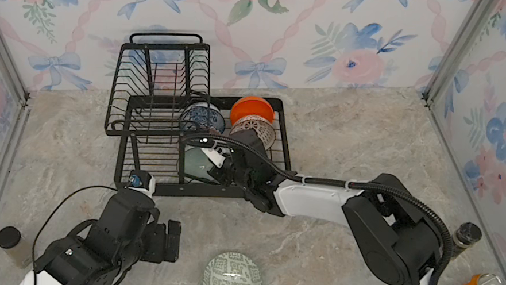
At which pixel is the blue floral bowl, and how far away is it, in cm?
(197, 114), 110.5 cm
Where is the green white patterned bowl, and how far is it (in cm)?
(232, 281), 87.9 cm
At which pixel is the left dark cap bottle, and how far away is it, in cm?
(7, 237), 84.3 cm
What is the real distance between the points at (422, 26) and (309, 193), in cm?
68.9
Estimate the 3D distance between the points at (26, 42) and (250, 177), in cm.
72.2
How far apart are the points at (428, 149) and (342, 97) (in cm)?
26.5
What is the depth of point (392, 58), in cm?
118.2
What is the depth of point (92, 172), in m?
1.069
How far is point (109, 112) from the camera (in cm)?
86.9
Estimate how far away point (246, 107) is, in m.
1.088
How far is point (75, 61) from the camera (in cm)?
118.4
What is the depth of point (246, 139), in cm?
79.5
